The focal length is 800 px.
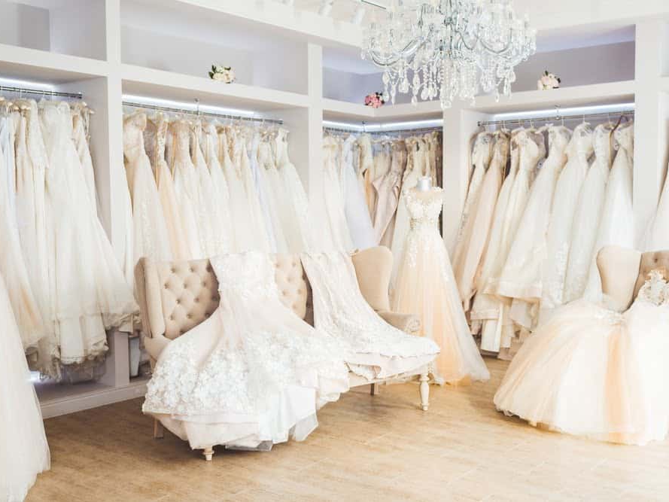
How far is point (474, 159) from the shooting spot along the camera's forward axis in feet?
22.2

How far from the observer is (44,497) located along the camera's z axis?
137 inches

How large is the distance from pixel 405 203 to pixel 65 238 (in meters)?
2.32

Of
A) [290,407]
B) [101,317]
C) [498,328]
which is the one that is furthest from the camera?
[498,328]

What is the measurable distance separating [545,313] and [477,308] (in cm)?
63

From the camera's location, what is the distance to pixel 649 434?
13.3 feet

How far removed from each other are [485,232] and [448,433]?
99.9 inches

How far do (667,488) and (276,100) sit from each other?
13.2 ft

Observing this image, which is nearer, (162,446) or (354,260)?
(162,446)

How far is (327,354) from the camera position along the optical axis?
161 inches

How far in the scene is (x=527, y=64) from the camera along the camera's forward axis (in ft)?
23.0

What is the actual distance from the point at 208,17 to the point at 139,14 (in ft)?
1.60

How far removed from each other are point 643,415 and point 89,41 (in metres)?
3.95

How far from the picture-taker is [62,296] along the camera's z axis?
4.74 m

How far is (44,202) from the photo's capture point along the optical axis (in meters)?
4.81

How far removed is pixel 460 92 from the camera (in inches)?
161

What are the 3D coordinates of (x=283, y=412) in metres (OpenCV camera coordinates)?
(-0.25, 0.79, 3.93)

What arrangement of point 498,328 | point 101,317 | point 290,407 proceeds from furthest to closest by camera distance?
point 498,328, point 101,317, point 290,407

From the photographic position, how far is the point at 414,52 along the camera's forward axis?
4.01 meters

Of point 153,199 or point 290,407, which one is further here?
point 153,199

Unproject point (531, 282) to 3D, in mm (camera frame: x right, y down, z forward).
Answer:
(1523, 244, 6161)

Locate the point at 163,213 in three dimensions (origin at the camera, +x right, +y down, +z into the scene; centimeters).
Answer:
(-115, -25, 542)

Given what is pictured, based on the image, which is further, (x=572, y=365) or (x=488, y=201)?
(x=488, y=201)
